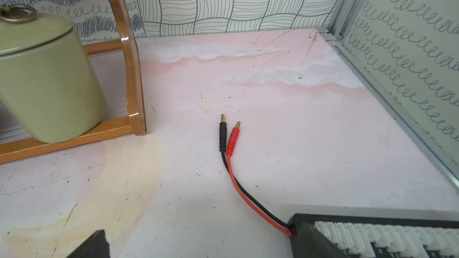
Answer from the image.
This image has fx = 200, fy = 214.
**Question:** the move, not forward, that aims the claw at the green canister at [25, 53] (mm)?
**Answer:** 126 millimeters to the left, 68 millimeters up.

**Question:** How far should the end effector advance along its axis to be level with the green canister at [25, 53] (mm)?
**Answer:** 82 millimeters.

